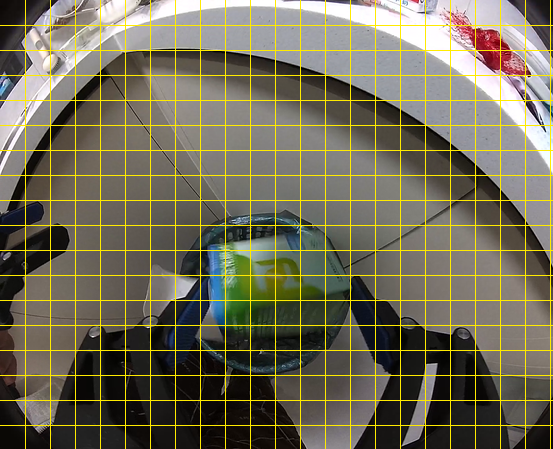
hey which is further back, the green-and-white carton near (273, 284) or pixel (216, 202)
Between the green-and-white carton near (273, 284) and pixel (216, 202), the greater distance from the camera belongs to pixel (216, 202).
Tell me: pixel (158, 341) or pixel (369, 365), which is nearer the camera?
Comparing pixel (158, 341) with pixel (369, 365), the nearer to the camera is pixel (158, 341).
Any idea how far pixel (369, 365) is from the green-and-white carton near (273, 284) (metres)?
Measured in 3D, the distance from pixel (369, 365) to the green-and-white carton near (273, 284) is 0.867 m.
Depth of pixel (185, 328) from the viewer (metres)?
The distance from the camera to pixel (185, 328) is 0.076 m.
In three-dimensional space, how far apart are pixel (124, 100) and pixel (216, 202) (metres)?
The straight-line distance between pixel (124, 100) and pixel (216, 202) is 0.469 m.
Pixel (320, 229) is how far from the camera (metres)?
The camera is separated from pixel (320, 229) by 0.354 m.
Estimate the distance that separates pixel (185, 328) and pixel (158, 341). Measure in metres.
Pixel (158, 341) lies at a distance from pixel (185, 328) of about 0.015 m.
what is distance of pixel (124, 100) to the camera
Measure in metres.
The camera depth at pixel (124, 100) is 0.221 m.
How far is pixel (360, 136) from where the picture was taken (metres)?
The estimated depth of pixel (360, 136) from the camera is 0.141 m.
